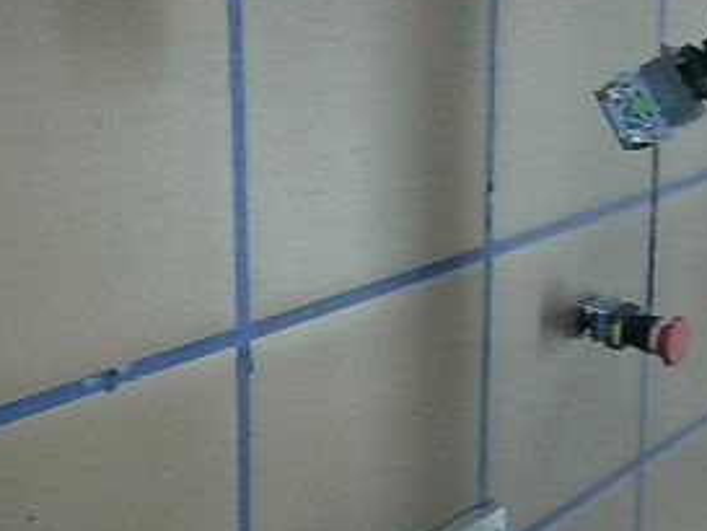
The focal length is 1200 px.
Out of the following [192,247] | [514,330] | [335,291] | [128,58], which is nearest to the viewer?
[128,58]

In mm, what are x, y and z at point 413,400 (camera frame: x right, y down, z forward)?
(39, 90, 820)

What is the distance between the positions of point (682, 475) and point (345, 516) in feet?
1.648

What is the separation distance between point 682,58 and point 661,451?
0.580 metres

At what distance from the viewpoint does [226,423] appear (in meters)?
0.683

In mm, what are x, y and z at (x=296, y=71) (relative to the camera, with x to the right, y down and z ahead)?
(-32, -109, 669)

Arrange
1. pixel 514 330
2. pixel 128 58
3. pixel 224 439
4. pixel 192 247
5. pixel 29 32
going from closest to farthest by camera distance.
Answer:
pixel 29 32 → pixel 128 58 → pixel 192 247 → pixel 224 439 → pixel 514 330

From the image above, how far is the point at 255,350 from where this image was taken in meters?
0.690

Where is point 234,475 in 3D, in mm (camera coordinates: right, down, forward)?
(-69, 120, 696)

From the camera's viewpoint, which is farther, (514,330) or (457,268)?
(514,330)

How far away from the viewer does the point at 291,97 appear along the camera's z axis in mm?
670

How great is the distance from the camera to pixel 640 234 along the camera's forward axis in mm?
1024

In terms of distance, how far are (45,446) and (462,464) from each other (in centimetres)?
37.5

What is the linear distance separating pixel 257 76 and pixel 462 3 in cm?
18.9

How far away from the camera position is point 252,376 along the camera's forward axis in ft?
2.271

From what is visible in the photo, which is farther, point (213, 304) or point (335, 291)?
point (335, 291)

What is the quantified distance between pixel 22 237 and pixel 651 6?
0.606 metres

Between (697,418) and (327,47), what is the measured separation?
660mm

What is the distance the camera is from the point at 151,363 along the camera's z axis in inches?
24.76

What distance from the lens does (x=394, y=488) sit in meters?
0.823

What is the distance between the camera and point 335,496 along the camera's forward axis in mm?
774

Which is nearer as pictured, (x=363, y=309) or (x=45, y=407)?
(x=45, y=407)

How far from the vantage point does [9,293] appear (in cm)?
55.2
